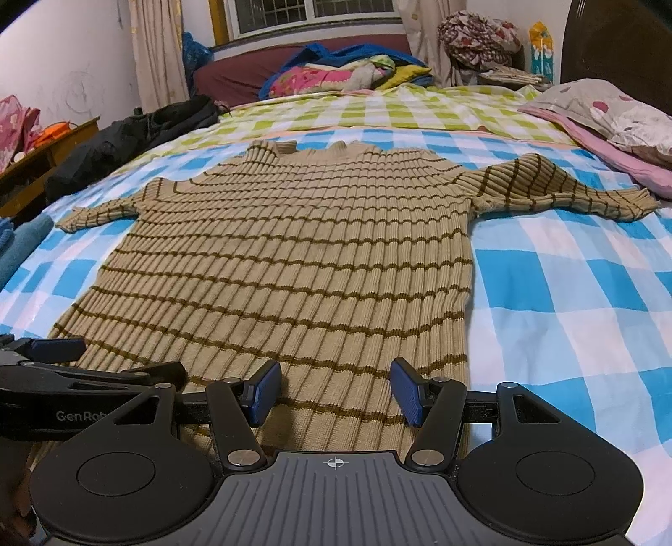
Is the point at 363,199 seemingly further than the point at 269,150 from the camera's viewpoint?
No

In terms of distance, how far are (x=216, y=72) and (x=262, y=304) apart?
94.13 inches

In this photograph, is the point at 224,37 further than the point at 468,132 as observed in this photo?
Yes

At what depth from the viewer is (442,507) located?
42 mm

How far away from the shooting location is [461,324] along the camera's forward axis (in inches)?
6.51

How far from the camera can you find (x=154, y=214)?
1.065 feet

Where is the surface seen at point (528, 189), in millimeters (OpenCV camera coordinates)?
(202, -107, 275)

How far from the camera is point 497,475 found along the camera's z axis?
1.84 inches

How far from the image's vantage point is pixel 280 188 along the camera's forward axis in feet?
1.096

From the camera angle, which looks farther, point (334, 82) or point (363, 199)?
point (334, 82)

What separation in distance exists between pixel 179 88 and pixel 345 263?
2.443 metres

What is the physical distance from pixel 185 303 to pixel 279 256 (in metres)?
0.078

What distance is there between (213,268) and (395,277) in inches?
5.44

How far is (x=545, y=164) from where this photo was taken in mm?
267

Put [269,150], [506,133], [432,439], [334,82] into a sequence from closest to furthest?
1. [432,439]
2. [269,150]
3. [506,133]
4. [334,82]

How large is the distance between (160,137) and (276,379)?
1020 millimetres

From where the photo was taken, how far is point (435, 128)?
0.546 m

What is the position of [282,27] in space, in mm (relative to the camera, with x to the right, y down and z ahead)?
(-400, -1905, 1659)

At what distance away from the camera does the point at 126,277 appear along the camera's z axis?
0.801ft

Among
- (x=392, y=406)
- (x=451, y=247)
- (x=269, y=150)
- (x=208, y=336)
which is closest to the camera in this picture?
(x=392, y=406)

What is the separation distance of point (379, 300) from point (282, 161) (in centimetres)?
30.9

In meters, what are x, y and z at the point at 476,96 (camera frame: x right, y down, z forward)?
(0.492, -0.687, 0.877)

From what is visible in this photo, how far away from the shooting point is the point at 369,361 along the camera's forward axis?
16.0 centimetres
